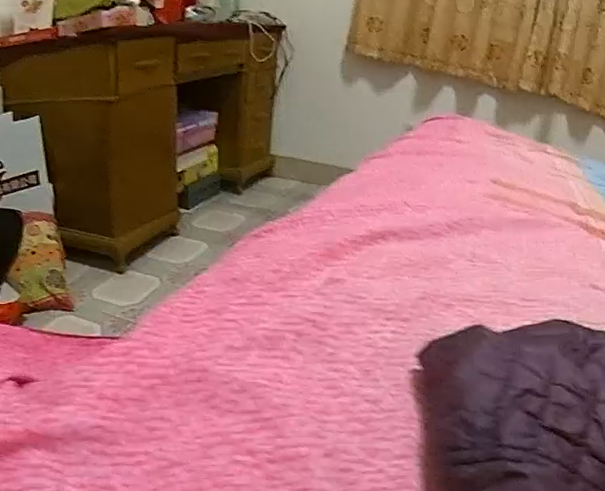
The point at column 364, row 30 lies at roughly 1.89 m from the camera.
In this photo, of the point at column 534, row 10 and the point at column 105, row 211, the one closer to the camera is the point at column 105, row 211.
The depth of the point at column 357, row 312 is 0.30 m.
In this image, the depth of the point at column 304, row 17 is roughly 1.99 m.
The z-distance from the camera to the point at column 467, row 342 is 0.23 m.
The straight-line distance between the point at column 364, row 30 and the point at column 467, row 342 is 1.92 m.
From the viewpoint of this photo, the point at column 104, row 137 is 1.24 m away.
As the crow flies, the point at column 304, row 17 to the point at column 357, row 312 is 2.00 m.
